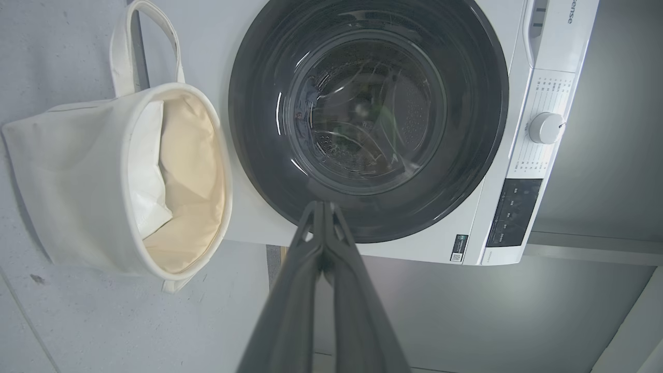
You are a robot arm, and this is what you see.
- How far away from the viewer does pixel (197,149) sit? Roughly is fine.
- 43 cm
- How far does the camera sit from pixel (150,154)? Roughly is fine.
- 40 cm
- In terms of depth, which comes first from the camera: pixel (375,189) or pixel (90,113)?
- Pixel (90,113)
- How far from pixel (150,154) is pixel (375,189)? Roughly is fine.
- 39 cm
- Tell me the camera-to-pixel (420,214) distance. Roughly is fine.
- 43 cm
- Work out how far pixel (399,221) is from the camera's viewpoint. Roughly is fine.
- 44 cm
